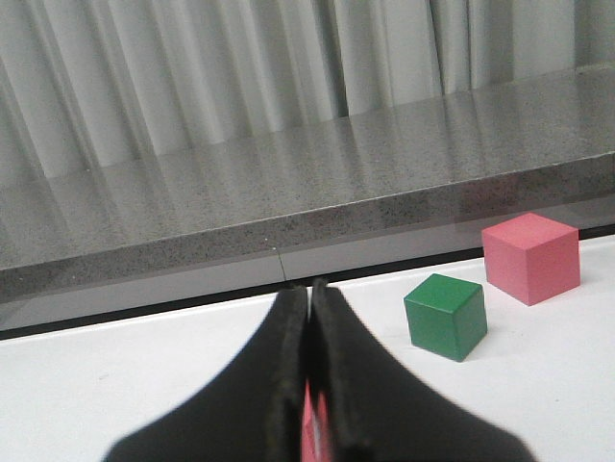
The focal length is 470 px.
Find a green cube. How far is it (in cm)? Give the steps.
Pixel: (445, 308)
Endpoints: (405, 305), (487, 327)
Span in the image = sqrt((487 - 405)^2 + (327 - 305)^2) = 85 px
True span ≈ 7.4 cm
Distance from the camera = focal length * true span / span in the image = 470 * 7.4 / 85 = 40.9 cm
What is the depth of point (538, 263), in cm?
43.6
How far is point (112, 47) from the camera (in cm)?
113.6
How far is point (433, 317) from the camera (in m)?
0.399
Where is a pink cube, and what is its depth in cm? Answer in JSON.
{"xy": [530, 249], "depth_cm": 42.9}
